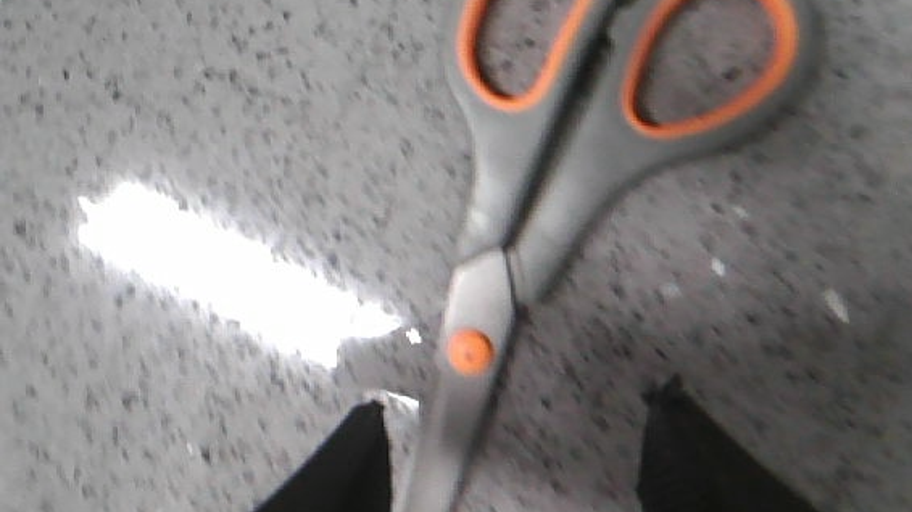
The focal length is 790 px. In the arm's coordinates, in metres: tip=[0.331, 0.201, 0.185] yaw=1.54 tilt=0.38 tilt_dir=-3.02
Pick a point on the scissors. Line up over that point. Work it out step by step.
Scissors: at (550, 177)
Going straight down, the gripper lands at: (541, 380)
Gap right in the picture ≈ 0.004 m
Gap up in the picture ≈ 0.048 m
Picture right, in the arm's axes = (cos(yaw), sin(yaw)) = (cos(1.54), sin(1.54)) = (0.031, 1.000)
Picture up, in the arm's axes = (-sin(yaw), cos(yaw)) = (-1.000, 0.031)
Move = gap right × picture right + gap up × picture up = 0.004 × (0.031, 1.000) + 0.048 × (-1.000, 0.031) = (-0.048, 0.005) m
Target = tip + move = (0.331, 0.201) + (-0.048, 0.005) = (0.283, 0.206) m
Distance to move = √((-0.048)² + 0.005²) = 0.048 m
Lined up before moving (within 0.02 m)? 0.048 ≥ 0.02, so no
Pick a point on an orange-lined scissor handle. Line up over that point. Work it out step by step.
Orange-lined scissor handle: at (471, 13)
Going straight down, the gripper lands at: (541, 380)
Gap right in the picture ≈ -0.014 m
Gap up in the picture ≈ 0.085 m
Picture right, in the arm's axes = (cos(yaw), sin(yaw)) = (cos(1.54), sin(1.54)) = (0.031, 1.000)
Picture up, in the arm's axes = (-sin(yaw), cos(yaw)) = (-1.000, 0.031)
Move = gap right × picture right + gap up × picture up = -0.014 × (0.031, 1.000) + 0.085 × (-1.000, 0.031) = (-0.085, -0.011) m
Target = tip + move = (0.331, 0.201) + (-0.085, -0.011) = (0.246, 0.190) m
Distance to move = √((-0.085)² + (-0.011)²) = 0.086 m
Lined up before moving (within 0.02 m)? 0.086 ≥ 0.02, so no
